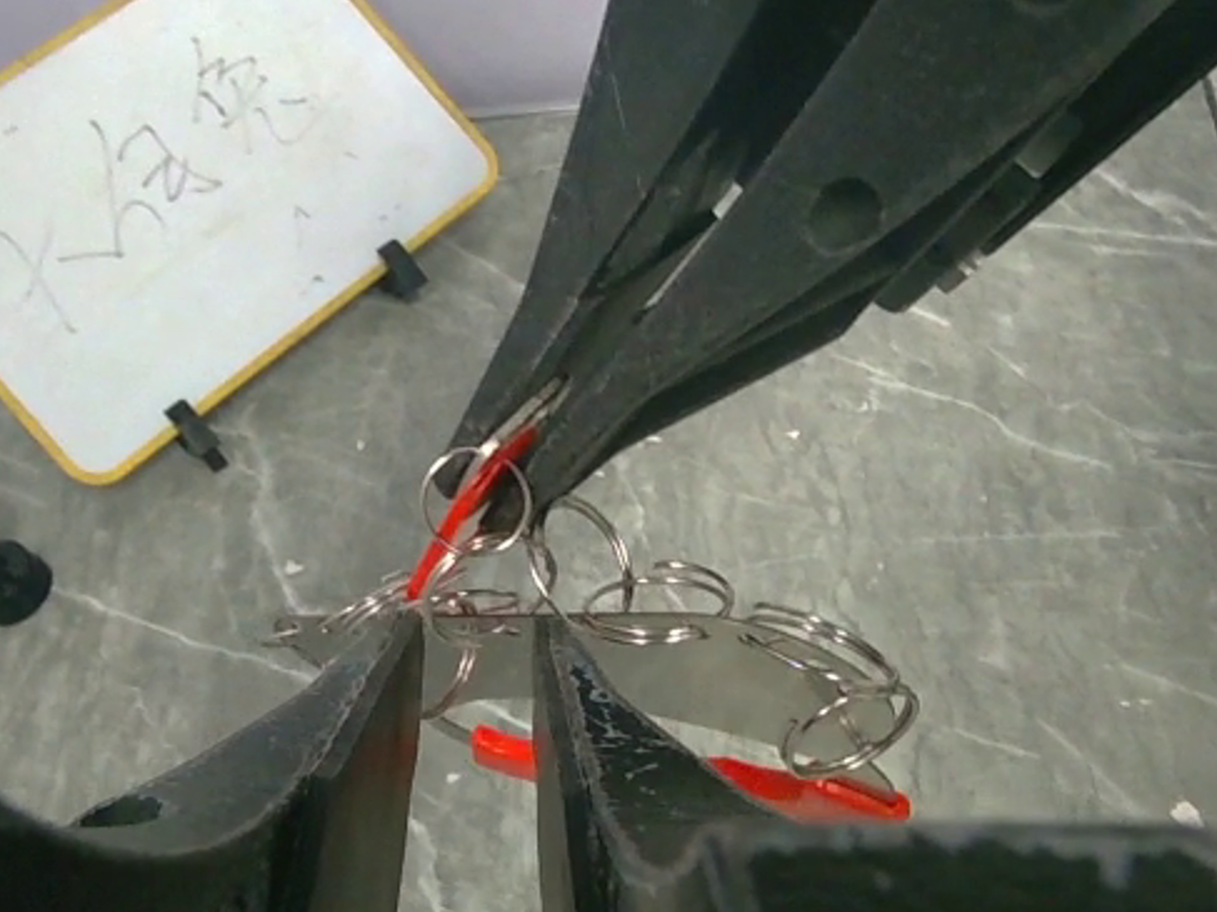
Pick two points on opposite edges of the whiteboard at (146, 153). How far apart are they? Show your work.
True size ≈ 21.3 cm
Edge pixels: (58, 41), (295, 344)
Size in pixels = √((295 − 58)² + (344 − 41)²) = 385 px
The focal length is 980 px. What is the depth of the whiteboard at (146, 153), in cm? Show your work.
Distance = focal length × true size / size in pixels = 980 × 21.3 / 385 = 54.2 cm
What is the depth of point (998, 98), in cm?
9.8
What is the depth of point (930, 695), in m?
0.386
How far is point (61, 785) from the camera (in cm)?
45.0
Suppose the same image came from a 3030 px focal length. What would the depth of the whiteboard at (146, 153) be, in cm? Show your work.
Distance = focal length × true size / size in pixels = 3030 × 21.3 / 385 = 167.6 cm
